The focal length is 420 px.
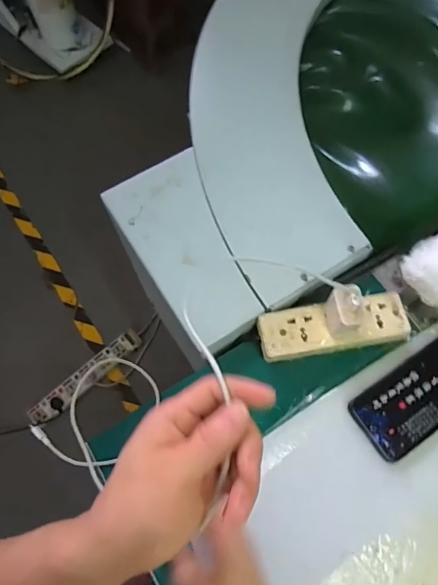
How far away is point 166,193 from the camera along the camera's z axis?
0.539 meters

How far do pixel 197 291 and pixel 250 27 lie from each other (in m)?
0.428

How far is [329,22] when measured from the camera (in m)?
0.731

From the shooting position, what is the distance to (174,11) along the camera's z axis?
1.450 metres

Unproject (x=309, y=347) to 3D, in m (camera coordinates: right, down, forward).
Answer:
(0.102, 0.062, 0.469)

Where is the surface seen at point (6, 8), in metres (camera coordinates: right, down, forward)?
(-0.767, -1.028, 1.532)

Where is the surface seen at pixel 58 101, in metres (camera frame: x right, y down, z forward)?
(-0.622, -0.738, 1.634)

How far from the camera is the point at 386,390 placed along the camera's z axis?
1.506 ft

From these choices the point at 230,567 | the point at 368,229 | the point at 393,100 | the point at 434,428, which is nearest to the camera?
the point at 230,567

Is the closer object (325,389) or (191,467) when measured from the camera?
(191,467)

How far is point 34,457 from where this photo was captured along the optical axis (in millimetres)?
1238

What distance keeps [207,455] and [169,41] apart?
1616 mm

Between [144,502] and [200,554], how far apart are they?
0.135 m

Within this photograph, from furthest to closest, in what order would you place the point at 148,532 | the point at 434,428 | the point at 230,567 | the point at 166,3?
the point at 166,3, the point at 434,428, the point at 230,567, the point at 148,532

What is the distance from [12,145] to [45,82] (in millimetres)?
260

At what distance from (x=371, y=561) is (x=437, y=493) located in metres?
0.098

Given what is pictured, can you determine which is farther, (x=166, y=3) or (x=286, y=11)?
(x=166, y=3)

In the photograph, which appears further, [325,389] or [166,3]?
[166,3]

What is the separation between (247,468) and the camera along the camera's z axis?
0.250 metres

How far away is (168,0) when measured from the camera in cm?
141.8

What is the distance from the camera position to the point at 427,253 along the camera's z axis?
399mm

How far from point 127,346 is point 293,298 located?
876mm

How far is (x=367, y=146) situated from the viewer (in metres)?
0.657
